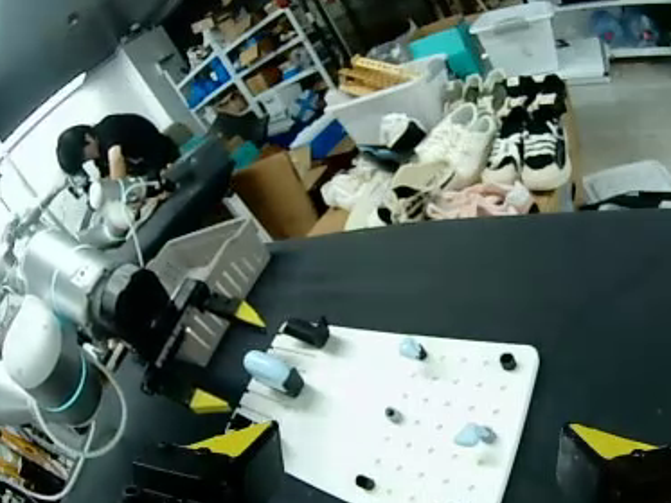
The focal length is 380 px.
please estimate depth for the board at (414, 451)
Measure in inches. 9.9 in
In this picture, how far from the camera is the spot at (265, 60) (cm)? 351.9 cm
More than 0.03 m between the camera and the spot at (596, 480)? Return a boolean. True
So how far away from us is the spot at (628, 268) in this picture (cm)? 25.8 cm
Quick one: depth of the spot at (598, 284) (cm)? 26.7 cm
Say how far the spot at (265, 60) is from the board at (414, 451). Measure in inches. 156.7 in
